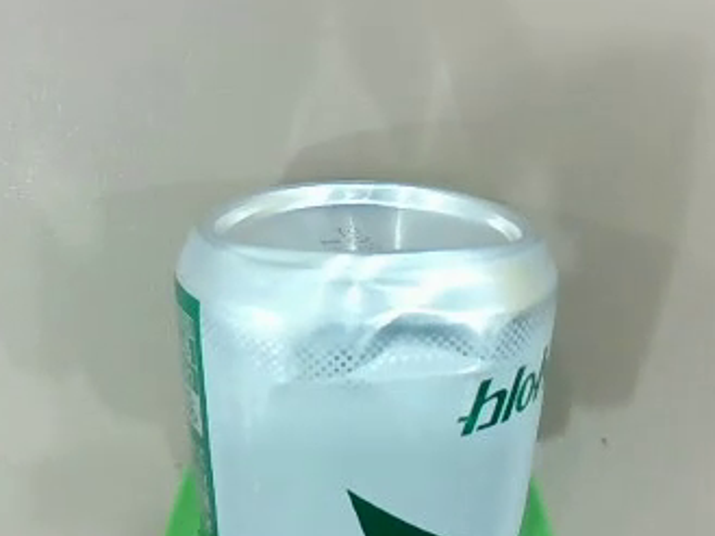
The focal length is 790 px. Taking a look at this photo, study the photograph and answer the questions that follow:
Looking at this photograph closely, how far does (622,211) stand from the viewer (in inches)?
5.20

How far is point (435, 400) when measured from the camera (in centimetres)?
9.4

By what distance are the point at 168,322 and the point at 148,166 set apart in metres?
0.029

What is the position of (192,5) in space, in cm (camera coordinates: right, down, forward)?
(-2.7, -4.3, 12.2)

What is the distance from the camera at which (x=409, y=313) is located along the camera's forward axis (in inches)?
3.56

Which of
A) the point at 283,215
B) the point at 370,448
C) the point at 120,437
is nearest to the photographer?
the point at 370,448

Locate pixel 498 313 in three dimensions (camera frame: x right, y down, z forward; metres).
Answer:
(0.017, 0.005, 0.094)

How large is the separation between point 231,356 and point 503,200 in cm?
5.9

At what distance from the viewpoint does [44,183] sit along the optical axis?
5.25 inches

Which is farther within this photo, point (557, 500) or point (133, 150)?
point (557, 500)

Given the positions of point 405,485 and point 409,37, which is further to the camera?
point 409,37

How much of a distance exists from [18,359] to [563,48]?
4.59 inches

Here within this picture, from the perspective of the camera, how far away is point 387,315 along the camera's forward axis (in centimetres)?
9.0

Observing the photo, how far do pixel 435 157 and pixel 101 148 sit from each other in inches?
2.26

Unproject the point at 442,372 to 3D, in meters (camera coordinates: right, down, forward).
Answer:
(0.010, 0.012, 0.093)

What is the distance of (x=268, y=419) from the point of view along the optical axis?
95 mm

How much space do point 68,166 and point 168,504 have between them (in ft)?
0.239

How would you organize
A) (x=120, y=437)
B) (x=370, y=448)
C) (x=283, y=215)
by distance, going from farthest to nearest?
1. (x=120, y=437)
2. (x=283, y=215)
3. (x=370, y=448)

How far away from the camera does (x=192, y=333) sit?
9.9cm

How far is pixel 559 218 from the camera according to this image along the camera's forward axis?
13.3cm

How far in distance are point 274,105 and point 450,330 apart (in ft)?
0.182

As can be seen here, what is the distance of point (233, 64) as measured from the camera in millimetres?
125

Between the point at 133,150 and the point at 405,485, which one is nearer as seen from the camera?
the point at 405,485
